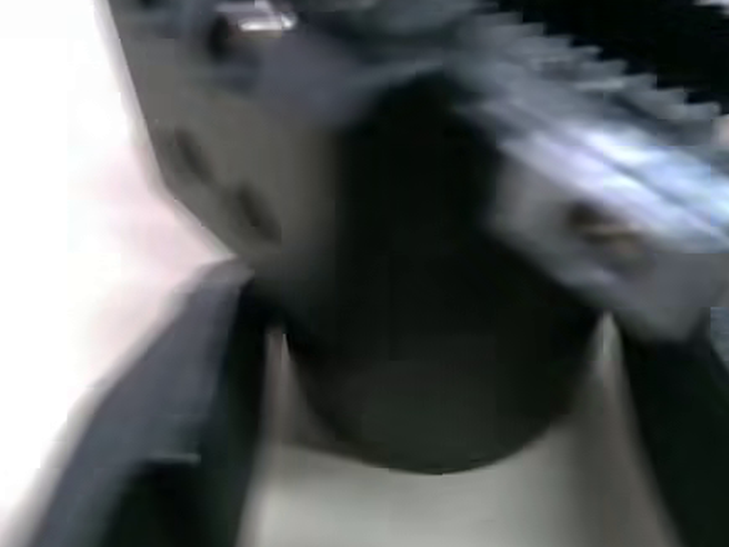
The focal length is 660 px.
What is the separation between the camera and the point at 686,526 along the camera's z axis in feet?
0.232

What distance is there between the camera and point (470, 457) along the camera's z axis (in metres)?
0.089

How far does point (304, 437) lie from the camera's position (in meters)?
0.091

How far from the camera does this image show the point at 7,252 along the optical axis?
0.395 feet

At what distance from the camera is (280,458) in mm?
92

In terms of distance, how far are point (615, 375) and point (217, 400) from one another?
58 mm

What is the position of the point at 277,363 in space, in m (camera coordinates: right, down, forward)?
(-0.011, 0.012, 0.089)

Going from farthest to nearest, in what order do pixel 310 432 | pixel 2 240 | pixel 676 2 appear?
pixel 2 240, pixel 310 432, pixel 676 2

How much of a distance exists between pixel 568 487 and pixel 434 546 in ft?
0.065

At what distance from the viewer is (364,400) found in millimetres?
75

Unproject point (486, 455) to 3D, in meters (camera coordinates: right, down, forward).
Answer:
(0.016, 0.024, 0.090)

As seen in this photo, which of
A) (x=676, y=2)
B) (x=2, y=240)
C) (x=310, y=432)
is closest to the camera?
(x=676, y=2)

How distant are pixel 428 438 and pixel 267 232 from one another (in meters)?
0.030

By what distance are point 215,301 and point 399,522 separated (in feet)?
0.125

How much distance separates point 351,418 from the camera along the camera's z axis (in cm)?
8.0

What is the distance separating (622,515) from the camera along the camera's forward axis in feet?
0.285

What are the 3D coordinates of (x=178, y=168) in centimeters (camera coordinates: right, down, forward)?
(-2.1, -1.2, 7.4)

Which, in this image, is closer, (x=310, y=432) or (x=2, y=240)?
(x=310, y=432)

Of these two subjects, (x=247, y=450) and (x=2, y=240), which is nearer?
(x=247, y=450)

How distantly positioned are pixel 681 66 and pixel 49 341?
9.8 cm

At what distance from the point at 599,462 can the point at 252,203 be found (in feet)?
0.198

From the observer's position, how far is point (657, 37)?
5.9 centimetres
